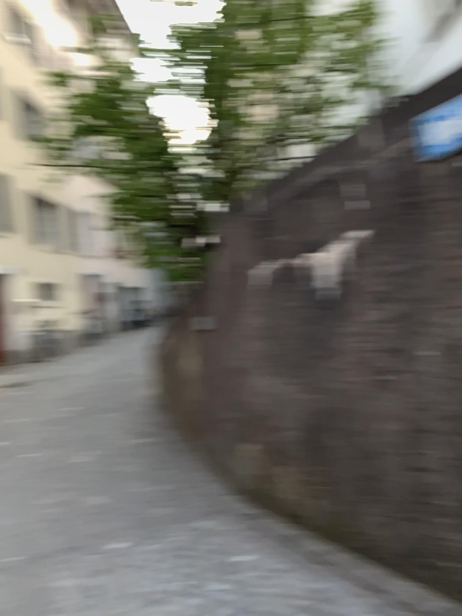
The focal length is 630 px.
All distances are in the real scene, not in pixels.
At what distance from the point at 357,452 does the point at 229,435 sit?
1.51m

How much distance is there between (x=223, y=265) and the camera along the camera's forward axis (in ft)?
14.9

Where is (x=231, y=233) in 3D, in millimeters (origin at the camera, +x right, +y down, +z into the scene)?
(7, -525, 4409)

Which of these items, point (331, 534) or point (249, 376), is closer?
point (331, 534)

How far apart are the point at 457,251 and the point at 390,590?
5.17ft

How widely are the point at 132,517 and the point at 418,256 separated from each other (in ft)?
9.11

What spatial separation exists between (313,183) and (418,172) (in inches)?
32.7

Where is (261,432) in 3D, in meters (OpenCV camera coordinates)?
(0.20, 0.81, 4.13)

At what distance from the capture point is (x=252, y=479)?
426 cm

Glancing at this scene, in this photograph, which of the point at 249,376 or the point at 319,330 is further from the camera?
the point at 249,376

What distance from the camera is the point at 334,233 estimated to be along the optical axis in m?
3.42

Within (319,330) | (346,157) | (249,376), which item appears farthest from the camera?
(249,376)

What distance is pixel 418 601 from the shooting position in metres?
2.77

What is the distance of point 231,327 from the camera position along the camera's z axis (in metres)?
4.44

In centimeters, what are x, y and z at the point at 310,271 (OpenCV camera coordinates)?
(46, -21, 362)

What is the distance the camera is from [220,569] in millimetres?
3434

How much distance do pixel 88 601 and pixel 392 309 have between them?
2168mm

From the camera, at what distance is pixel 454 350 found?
268cm

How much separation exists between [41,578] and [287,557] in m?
1.44

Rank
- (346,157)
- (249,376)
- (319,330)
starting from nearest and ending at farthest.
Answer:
(346,157) → (319,330) → (249,376)

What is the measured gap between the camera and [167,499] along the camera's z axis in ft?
15.3

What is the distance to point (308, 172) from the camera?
3.61 meters
